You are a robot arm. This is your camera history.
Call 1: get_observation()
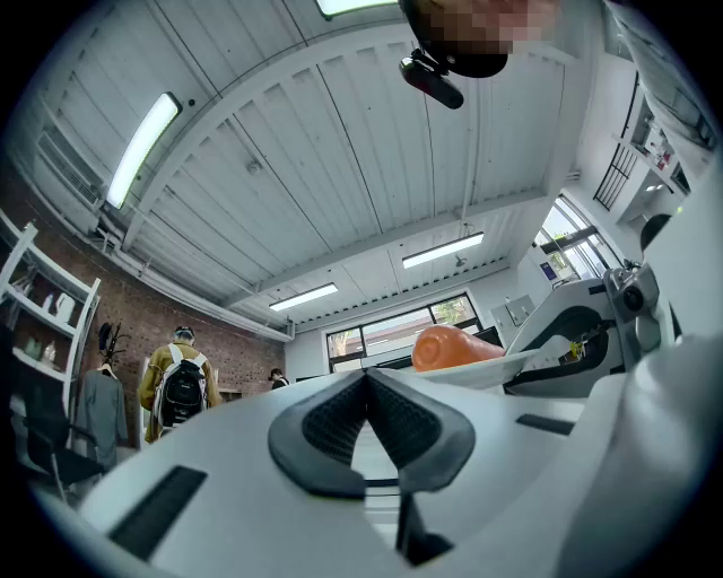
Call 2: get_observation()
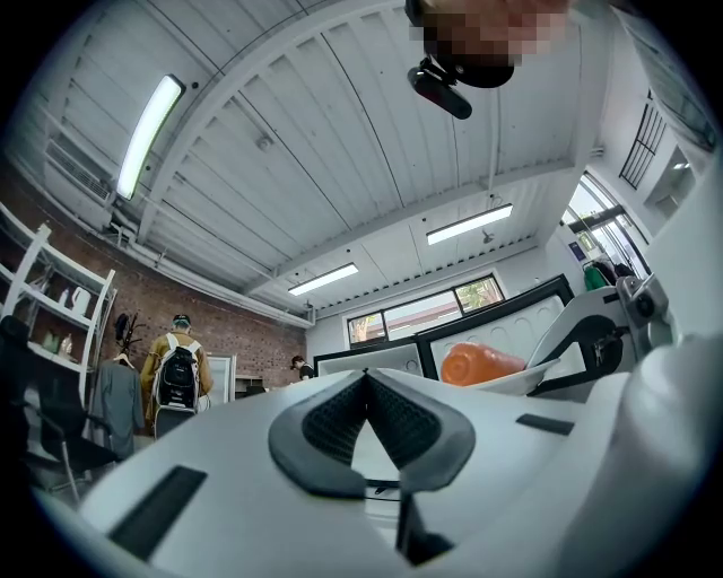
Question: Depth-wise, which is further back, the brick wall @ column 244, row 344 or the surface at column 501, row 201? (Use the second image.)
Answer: brick wall @ column 244, row 344

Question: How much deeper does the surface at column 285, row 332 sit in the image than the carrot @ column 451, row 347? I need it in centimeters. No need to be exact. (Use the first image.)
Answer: 384

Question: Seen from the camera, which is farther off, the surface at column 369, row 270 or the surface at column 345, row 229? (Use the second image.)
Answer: surface at column 369, row 270

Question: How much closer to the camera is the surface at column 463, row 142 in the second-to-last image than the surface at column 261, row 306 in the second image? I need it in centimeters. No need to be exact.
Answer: 153

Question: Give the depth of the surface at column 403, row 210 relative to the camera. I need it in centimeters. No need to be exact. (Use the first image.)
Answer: 191

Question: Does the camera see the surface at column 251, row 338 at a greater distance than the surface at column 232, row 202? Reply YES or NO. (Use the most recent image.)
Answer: YES

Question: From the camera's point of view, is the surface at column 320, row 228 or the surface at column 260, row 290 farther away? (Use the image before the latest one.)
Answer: surface at column 260, row 290

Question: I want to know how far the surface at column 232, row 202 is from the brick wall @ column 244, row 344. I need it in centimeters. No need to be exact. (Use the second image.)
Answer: 235

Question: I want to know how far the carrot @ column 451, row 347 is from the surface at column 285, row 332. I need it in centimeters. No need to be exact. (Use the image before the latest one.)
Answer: 444

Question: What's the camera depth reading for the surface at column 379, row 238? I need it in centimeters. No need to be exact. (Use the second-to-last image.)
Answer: 214

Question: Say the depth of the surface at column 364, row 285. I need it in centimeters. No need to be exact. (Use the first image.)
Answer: 315

